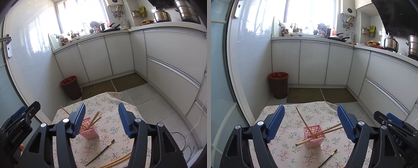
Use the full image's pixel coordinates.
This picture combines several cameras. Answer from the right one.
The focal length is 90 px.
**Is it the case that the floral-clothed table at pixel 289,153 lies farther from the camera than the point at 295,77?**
nope

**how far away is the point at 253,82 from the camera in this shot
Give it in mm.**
614 mm

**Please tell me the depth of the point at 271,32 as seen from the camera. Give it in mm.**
894 mm

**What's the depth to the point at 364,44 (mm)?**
1172 mm

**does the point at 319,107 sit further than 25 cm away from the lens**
yep

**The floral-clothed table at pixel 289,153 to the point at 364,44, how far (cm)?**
164 cm

